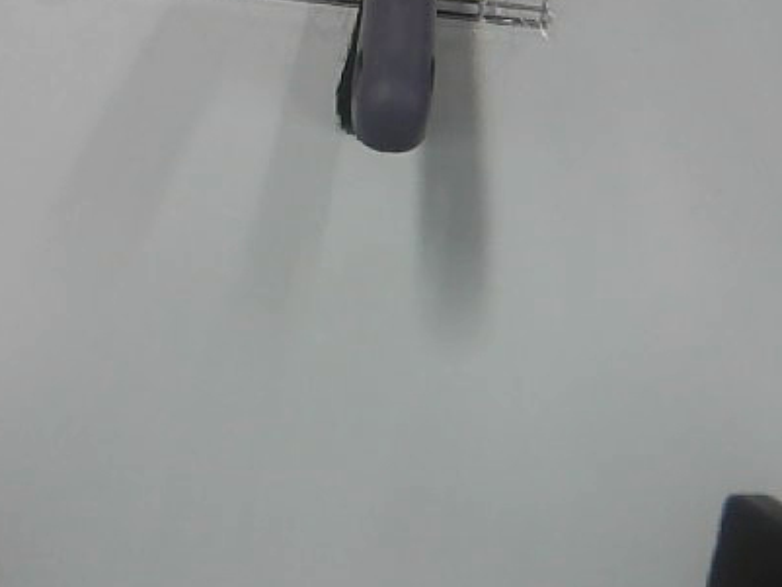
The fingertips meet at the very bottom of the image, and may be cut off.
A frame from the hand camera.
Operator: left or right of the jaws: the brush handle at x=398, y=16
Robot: right
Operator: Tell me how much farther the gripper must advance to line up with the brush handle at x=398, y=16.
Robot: 252 mm along the approach axis.
